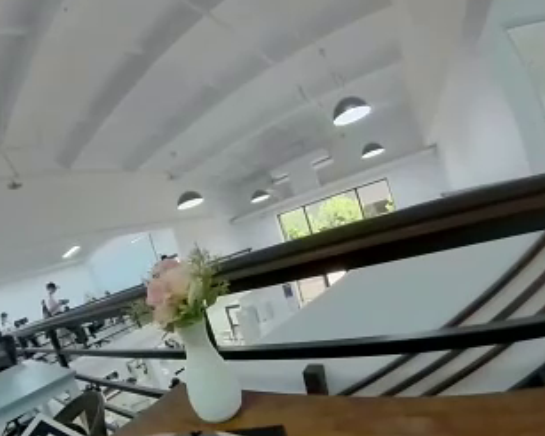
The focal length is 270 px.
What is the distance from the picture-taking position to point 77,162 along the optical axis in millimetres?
4566

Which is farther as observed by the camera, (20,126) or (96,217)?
(96,217)

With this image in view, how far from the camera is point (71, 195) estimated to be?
14.981 ft

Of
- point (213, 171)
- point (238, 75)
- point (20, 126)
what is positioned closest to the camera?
point (20, 126)

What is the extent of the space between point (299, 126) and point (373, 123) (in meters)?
1.72

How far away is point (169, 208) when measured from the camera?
629.6 centimetres

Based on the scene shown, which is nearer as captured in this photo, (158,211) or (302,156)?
(158,211)

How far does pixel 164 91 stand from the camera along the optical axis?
4.21 meters

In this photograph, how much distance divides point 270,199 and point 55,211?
540.0 cm

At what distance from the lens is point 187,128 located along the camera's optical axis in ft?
17.32

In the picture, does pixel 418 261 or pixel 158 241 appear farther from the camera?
pixel 158 241

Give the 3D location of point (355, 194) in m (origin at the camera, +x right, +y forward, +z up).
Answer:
(2.130, 7.323, 0.652)

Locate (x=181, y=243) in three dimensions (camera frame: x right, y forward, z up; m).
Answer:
(-2.121, 6.193, -0.548)

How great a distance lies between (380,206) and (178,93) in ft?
17.10

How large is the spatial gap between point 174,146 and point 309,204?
380.3cm

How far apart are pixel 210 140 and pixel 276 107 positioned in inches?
59.74

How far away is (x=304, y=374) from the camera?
2.34 metres

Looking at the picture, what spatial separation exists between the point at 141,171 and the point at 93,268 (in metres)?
2.49

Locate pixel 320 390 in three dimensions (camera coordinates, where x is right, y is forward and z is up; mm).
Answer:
(529, 2199, -1544)

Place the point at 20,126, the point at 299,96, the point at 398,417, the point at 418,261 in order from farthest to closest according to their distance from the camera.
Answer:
the point at 299,96 > the point at 20,126 > the point at 418,261 > the point at 398,417

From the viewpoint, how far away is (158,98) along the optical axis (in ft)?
14.07

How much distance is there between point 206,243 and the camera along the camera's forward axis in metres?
6.68

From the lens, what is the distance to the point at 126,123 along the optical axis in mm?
4428
